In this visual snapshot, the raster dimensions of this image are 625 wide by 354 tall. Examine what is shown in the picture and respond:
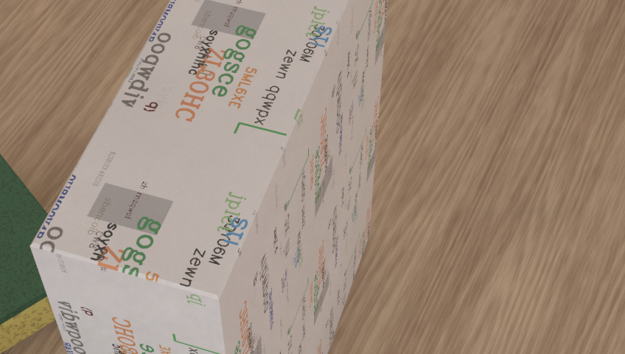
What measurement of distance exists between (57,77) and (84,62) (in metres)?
0.017

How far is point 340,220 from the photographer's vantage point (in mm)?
432

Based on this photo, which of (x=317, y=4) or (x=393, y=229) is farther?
(x=393, y=229)

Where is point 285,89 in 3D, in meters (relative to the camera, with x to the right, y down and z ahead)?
(-0.008, -0.024, 0.316)

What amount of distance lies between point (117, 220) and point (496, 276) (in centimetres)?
26.6

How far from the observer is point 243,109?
1.021 ft

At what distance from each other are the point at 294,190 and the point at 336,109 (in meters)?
0.044

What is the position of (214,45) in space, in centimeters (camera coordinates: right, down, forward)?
(-2.8, -3.8, 32.6)

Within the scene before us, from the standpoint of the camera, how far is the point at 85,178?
0.297m

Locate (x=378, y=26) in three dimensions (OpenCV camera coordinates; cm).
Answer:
(2.4, -5.4, 40.3)

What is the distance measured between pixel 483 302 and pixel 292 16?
0.219 meters

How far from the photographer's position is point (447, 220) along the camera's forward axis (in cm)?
53.5

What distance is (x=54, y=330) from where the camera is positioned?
49.8cm

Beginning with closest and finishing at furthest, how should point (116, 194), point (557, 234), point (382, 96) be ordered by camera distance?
point (116, 194)
point (557, 234)
point (382, 96)

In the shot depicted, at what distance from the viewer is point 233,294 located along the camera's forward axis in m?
0.288

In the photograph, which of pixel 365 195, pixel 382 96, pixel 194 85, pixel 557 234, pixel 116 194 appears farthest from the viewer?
pixel 382 96

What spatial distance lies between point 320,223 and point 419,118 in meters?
0.197

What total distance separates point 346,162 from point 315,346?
8.5cm

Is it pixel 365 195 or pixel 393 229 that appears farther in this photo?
pixel 393 229

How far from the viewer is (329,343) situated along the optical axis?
0.490 meters

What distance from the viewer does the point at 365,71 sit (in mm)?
402

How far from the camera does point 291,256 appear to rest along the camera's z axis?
352 millimetres

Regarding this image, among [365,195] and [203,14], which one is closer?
[203,14]
